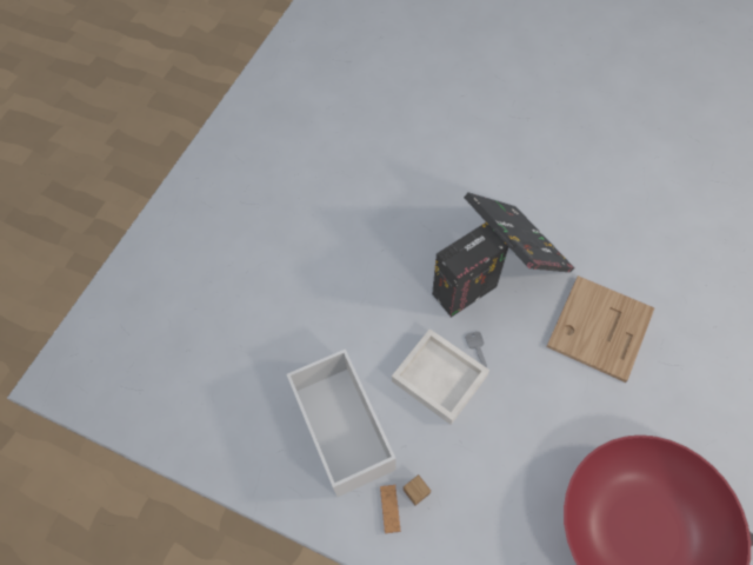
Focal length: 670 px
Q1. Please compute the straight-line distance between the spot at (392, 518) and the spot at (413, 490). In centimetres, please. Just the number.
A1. 4

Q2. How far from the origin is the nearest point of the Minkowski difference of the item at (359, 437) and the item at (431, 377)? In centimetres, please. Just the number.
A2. 4

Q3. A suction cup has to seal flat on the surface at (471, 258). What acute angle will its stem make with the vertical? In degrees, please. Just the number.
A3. 0

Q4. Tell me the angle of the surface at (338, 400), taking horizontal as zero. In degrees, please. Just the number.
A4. 0

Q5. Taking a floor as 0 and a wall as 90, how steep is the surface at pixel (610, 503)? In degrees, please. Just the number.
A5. 4

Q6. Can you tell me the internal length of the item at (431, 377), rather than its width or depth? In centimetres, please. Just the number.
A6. 8

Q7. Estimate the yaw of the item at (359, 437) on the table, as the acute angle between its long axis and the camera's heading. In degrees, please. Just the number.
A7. 21

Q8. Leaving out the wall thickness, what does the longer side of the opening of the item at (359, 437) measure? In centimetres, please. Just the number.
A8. 13

